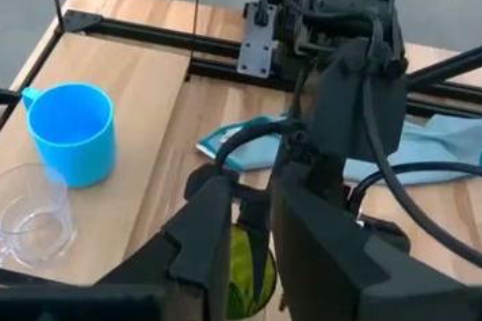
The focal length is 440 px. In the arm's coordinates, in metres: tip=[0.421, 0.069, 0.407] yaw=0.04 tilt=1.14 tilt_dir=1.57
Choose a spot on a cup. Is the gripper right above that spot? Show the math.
Cup: at (26, 203)
Going straight down, the gripper lands: below the image
Error right in the image ≈ -0.189 m
Error up in the image ≈ 0.215 m
Image right, in the arm's axes = (cos(yaw), sin(yaw)) = (cos(0.04), sin(0.04)) = (0.999, 0.040)
Image up, in the arm's axes = (-sin(yaw), cos(yaw)) = (-0.040, 0.999)
Move = error right × image right + error up × image up = -0.189 × (0.999, 0.040) + 0.215 × (-0.040, 0.999) = (-0.197, 0.207) m
New position = tip + move = (0.421, 0.069) + (-0.197, 0.207) = (0.224, 0.276) m
Distance to move = √((-0.197)² + 0.207²) = 0.286 m
Lined up (within 0.02 m)? 0.286 ≥ 0.02, so no
